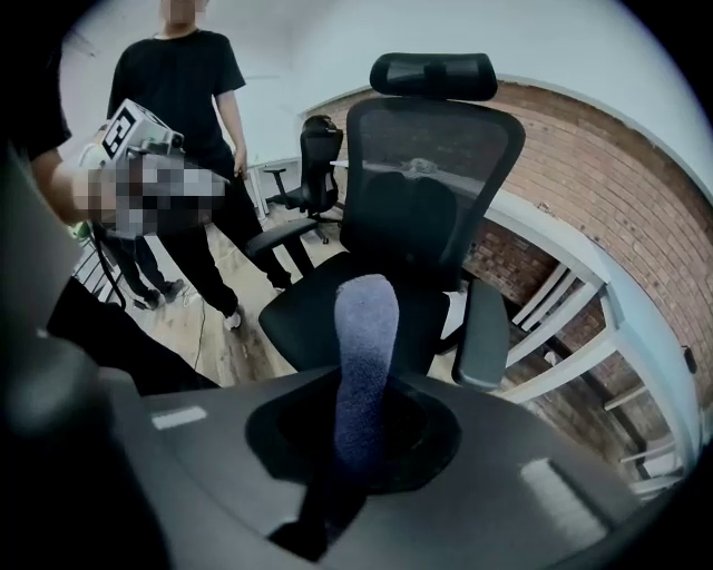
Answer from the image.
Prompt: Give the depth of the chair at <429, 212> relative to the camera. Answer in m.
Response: 0.431 m.

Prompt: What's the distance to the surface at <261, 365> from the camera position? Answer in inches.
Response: 30.8 in.

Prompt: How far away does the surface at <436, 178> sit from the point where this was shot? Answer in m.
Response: 0.384 m.

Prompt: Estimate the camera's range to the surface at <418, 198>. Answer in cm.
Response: 43.3 cm.

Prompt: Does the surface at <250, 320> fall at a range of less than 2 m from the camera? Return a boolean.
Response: True

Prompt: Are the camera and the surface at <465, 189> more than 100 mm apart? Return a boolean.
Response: True

